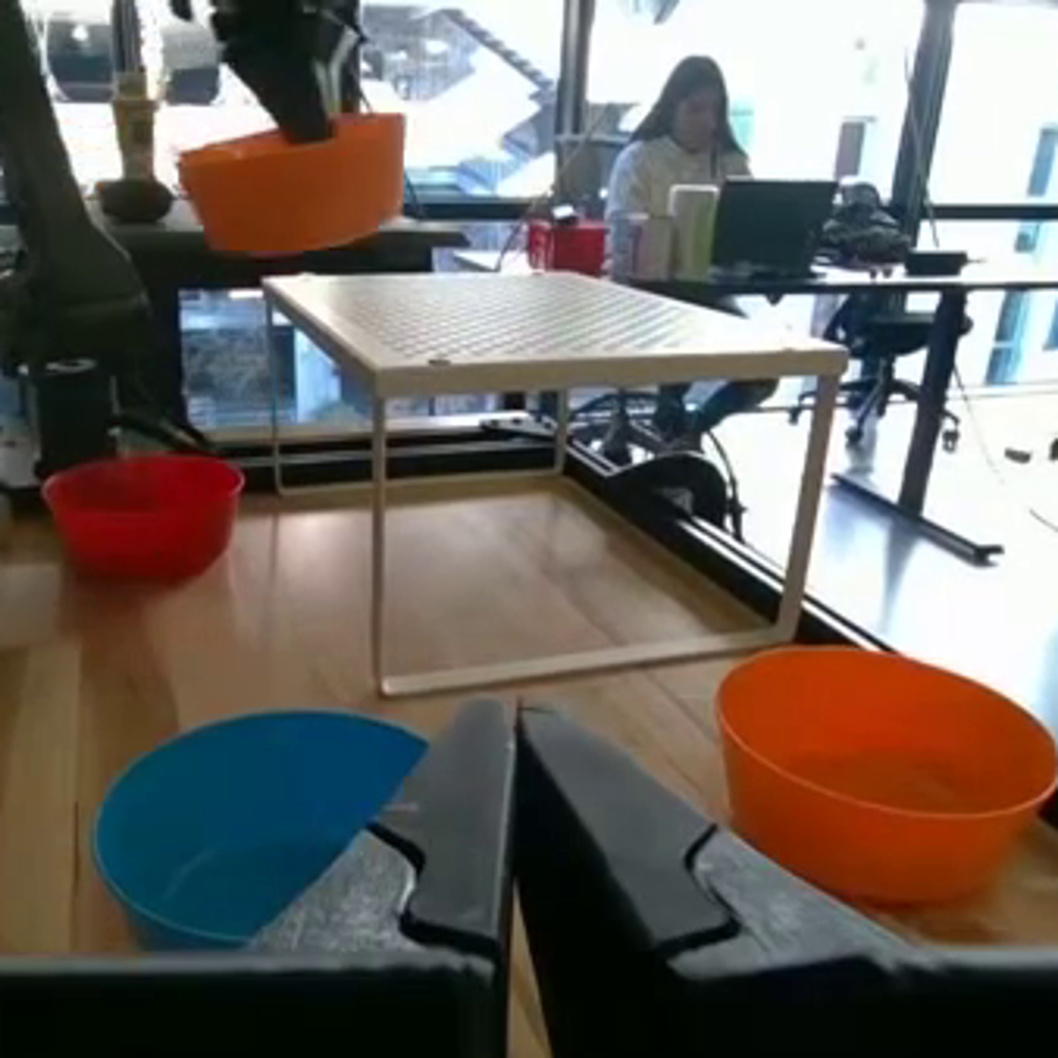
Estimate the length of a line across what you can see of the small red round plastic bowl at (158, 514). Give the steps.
Physical span ≈ 10.2 cm
Edges: (54, 518), (233, 518)
Apparent span = 233 - 54 = 179 px
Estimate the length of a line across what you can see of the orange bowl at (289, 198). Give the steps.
Physical span ≈ 5.1 cm
Edges: (291, 146), (311, 247)
Apparent span = √((311 - 291)² + (247 - 146)²) = 103 px
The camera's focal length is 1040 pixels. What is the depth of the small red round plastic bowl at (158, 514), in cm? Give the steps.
Distance from the camera = focal length × physical span / apparent span = 1040 × 10.2 / 179 = 59.3 cm
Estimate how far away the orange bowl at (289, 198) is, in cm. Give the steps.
Distance from the camera = focal length × physical span / apparent span = 1040 × 5.1 / 103 = 51.5 cm
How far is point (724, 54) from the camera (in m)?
3.417
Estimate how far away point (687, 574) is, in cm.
62.3
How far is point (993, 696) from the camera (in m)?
0.392
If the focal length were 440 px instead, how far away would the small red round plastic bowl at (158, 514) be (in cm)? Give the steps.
Distance from the camera = focal length × physical span / apparent span = 440 × 10.2 / 179 = 25.1 cm
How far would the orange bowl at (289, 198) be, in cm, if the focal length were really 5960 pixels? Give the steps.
Distance from the camera = focal length × physical span / apparent span = 5960 × 5.1 / 103 = 295.1 cm
